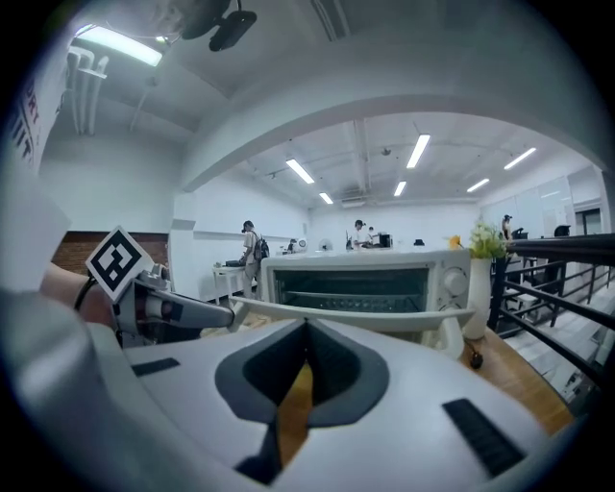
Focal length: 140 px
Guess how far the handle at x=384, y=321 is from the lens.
Approx. 0.131 m
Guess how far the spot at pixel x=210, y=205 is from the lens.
Approx. 2.662 m
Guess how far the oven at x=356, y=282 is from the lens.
Approx. 0.279 m
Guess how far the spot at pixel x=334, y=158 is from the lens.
Approx. 3.510 m
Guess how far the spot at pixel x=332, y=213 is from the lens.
Approx. 5.952 m
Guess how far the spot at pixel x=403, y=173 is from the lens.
Approx. 4.186 m
